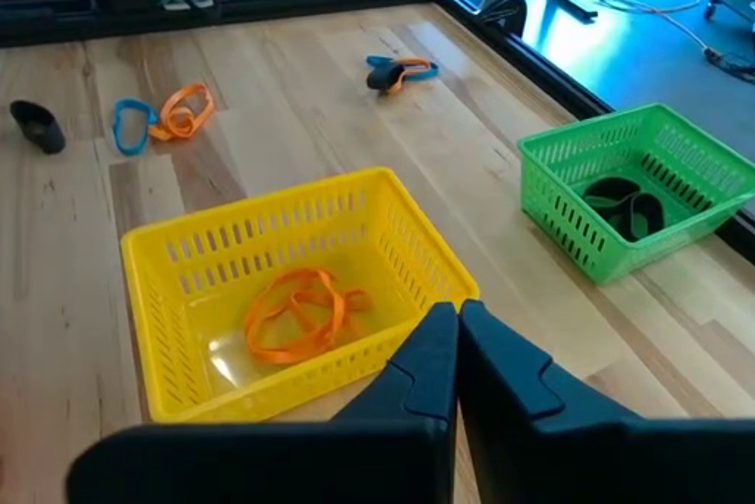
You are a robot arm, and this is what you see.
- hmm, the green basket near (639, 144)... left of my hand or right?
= right
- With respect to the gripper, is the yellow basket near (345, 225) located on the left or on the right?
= left
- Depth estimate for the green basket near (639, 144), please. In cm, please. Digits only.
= 40.2
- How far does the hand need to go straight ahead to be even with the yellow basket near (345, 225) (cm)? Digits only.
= 19.3
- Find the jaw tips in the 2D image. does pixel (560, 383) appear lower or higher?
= lower
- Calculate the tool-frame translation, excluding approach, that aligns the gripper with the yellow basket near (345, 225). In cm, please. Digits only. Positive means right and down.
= -5.6, 4.3
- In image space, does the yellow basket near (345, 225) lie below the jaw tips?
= no
